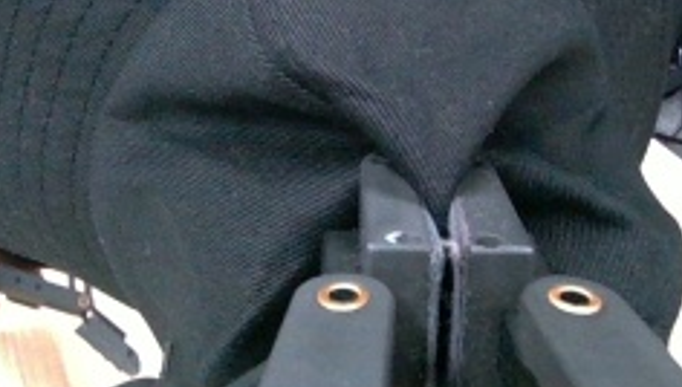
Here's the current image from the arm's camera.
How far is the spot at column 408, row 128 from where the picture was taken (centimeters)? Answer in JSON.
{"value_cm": 8.7}
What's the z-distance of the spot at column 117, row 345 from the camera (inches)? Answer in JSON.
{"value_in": 13.2}
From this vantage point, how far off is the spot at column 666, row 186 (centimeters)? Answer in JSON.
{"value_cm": 49.8}
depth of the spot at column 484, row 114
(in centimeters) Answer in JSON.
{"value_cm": 8.8}
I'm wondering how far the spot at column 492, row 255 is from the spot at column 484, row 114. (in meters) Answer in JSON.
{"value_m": 0.022}
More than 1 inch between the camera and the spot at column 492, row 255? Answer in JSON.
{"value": true}
